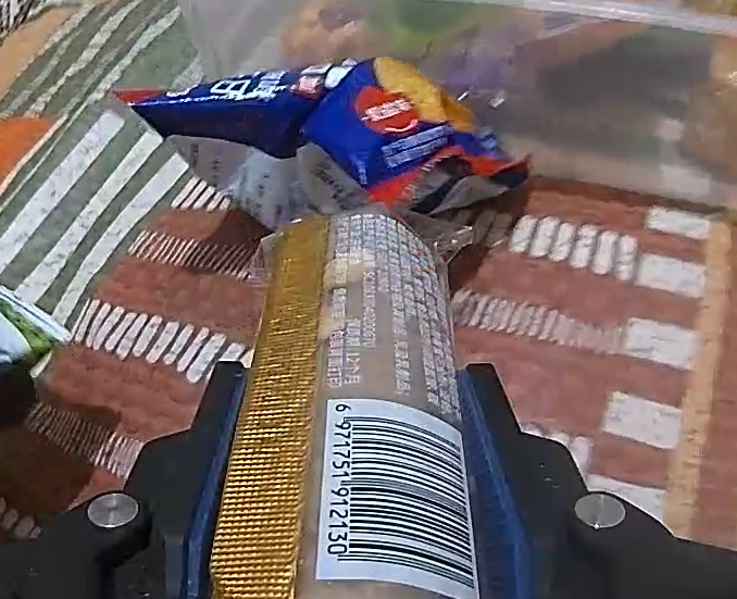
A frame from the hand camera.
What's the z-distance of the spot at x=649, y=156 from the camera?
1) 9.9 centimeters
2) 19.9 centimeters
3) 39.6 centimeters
2
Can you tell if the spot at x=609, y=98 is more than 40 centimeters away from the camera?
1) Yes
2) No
2
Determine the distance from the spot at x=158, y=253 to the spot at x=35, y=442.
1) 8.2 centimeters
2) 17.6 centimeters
1
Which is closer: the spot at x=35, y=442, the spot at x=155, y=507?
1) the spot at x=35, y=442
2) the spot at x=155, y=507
2
